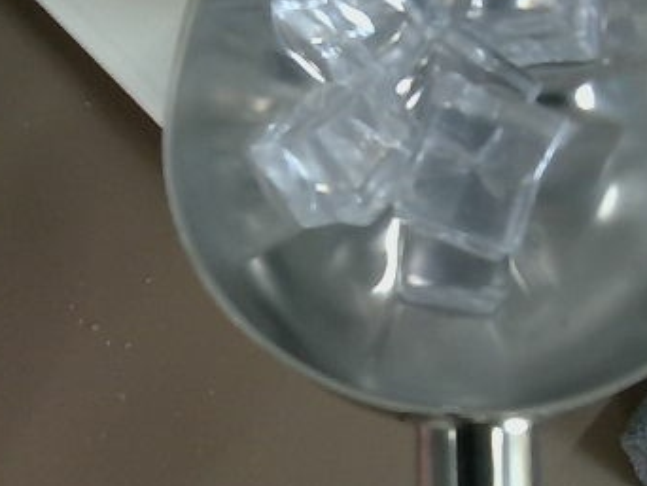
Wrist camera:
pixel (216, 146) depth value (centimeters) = 18.0
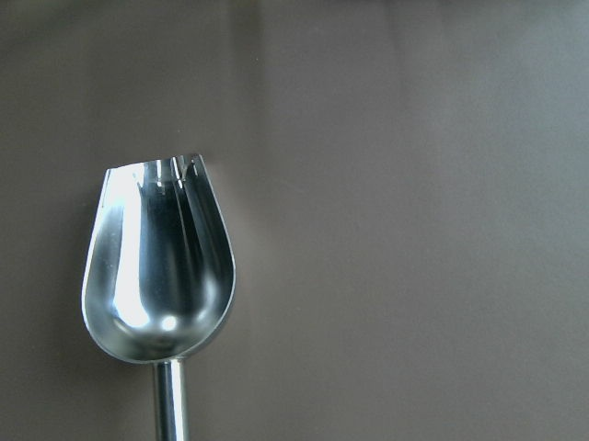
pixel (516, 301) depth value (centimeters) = 28.1
